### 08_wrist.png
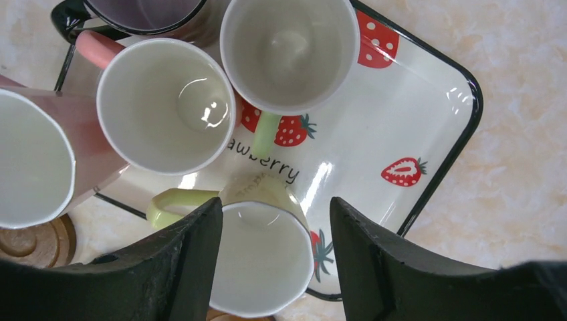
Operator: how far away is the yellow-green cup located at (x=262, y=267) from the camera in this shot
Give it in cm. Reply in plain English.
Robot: Close to 22.3 cm.
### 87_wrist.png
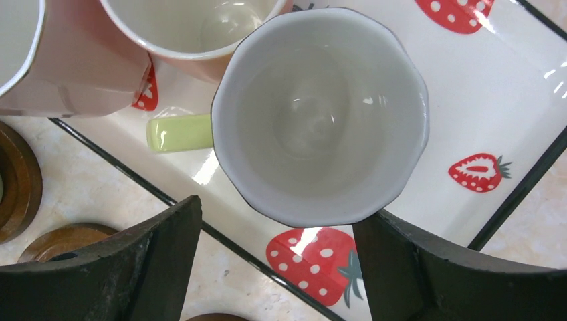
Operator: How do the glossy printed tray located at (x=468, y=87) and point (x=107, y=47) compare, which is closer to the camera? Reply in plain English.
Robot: Point (x=107, y=47) is in front.
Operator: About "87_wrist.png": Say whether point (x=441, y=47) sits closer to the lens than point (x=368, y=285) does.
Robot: No.
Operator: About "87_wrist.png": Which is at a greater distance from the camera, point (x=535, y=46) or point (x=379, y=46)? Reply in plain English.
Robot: Looks like point (x=535, y=46).
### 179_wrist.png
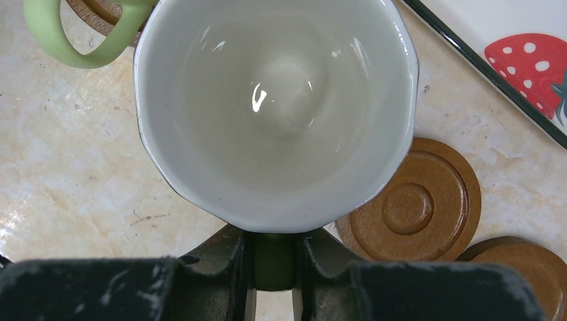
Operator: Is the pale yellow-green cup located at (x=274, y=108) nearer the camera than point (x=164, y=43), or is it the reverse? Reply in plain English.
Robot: Point (x=164, y=43), by the look of it.
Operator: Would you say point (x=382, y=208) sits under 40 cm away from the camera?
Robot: Yes.
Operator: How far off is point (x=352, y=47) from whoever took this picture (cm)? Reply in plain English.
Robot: Its depth is about 9.0 cm.
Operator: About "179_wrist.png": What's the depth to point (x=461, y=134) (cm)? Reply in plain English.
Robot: It's 21.7 cm away.
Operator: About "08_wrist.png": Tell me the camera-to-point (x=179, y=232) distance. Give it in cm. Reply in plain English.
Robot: Estimated at 9.4 cm.
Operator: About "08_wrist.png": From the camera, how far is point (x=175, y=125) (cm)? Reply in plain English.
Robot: Somewhere near 24.6 cm.
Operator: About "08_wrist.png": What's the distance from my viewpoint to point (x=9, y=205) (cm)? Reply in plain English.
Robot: About 18.2 cm from the camera.
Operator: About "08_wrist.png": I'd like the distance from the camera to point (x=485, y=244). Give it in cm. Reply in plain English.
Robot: Estimated at 31.9 cm.
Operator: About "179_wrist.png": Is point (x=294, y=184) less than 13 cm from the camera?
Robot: Yes.
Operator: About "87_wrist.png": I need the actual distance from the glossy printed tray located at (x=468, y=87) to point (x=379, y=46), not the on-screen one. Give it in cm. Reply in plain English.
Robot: Roughly 16.2 cm.
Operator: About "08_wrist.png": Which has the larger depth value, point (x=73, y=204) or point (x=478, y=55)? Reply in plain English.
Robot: That's point (x=478, y=55).
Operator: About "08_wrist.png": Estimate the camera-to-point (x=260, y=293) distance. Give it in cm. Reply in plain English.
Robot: Point (x=260, y=293) sits about 20.4 cm away.
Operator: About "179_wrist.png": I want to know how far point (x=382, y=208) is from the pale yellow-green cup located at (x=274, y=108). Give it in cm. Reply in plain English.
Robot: Around 14.4 cm.
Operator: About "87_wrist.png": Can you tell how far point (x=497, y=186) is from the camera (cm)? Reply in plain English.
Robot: It's 22.3 cm away.
